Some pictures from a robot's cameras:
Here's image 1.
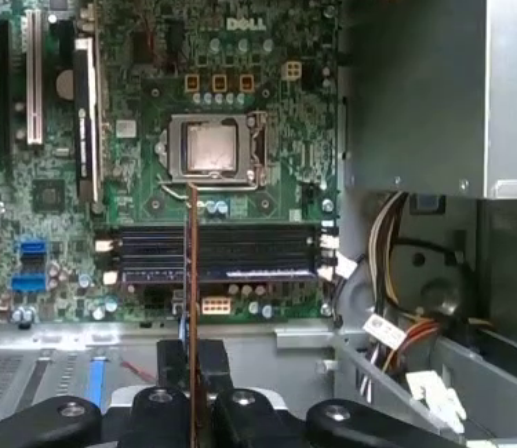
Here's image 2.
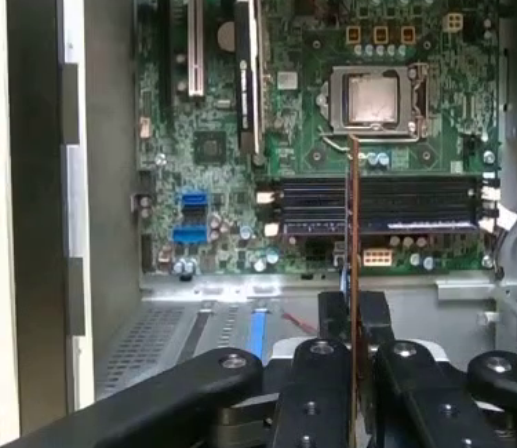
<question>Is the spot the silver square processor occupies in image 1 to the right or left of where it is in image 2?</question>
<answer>left</answer>
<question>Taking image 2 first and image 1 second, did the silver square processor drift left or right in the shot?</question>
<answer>left</answer>
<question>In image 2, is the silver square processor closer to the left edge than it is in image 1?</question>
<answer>no</answer>
